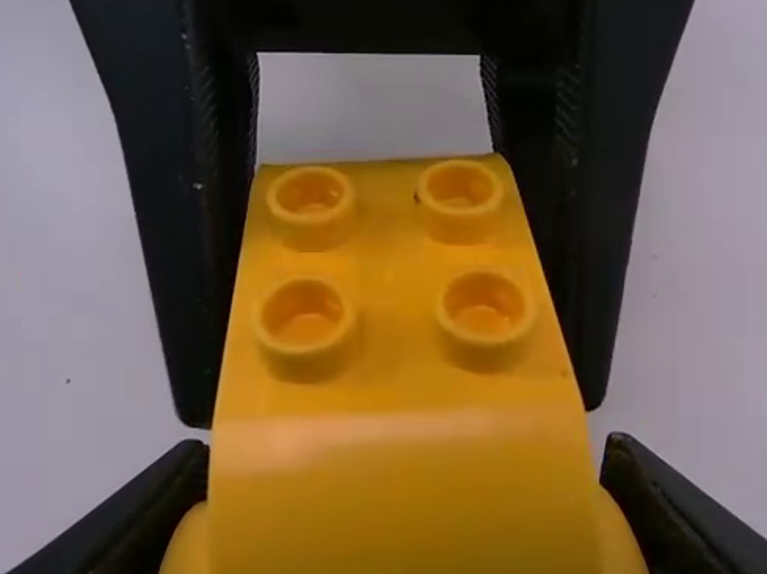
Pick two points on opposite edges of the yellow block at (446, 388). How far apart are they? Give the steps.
Real size ≈ 3.3 cm
Edge pixels: (218, 396), (575, 384)
Apparent size = √((575 - 218)² + (396 - 384)²) = 357 px
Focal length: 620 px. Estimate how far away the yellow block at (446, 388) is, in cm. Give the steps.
Distance from the camera = focal length · real size / apparent size = 620 · 3.3 / 357 = 5.7 cm
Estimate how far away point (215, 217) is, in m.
0.071
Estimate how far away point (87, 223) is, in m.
0.152
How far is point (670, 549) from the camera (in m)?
0.069
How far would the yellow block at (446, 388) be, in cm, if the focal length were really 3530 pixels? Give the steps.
Distance from the camera = focal length · real size / apparent size = 3530 · 3.3 / 357 = 32.6 cm
